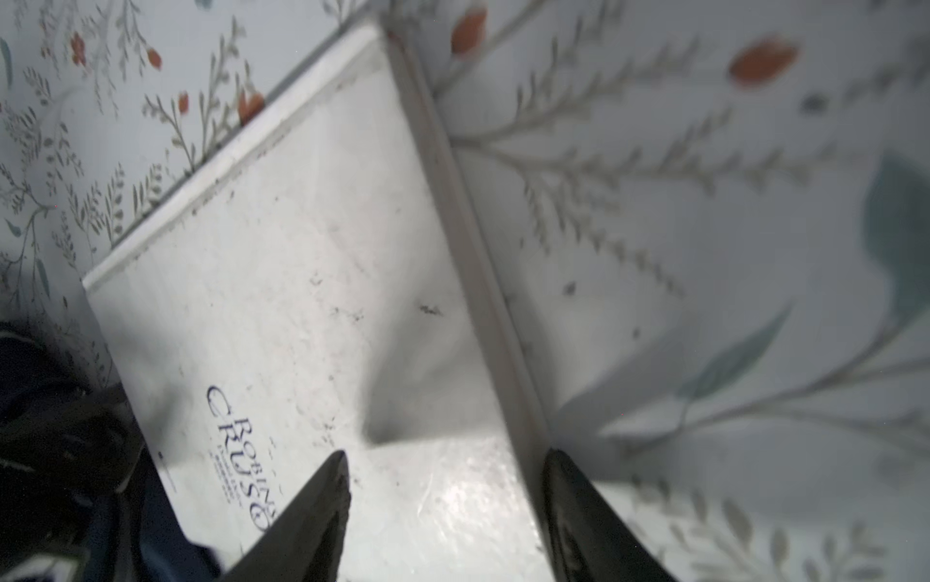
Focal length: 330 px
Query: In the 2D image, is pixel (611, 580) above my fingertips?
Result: No.
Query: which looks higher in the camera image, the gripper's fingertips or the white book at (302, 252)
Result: In the camera image, the white book at (302, 252) appears higher than the gripper's fingertips.
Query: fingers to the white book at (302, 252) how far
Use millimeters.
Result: The gap between the jaw tips and the white book at (302, 252) is about 76 millimeters.
